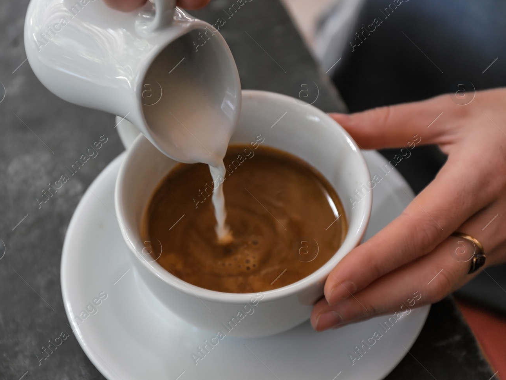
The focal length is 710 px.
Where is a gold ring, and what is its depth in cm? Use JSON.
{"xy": [477, 254], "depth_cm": 29.6}
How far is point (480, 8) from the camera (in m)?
0.386
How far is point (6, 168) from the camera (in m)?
0.357
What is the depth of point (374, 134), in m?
0.320
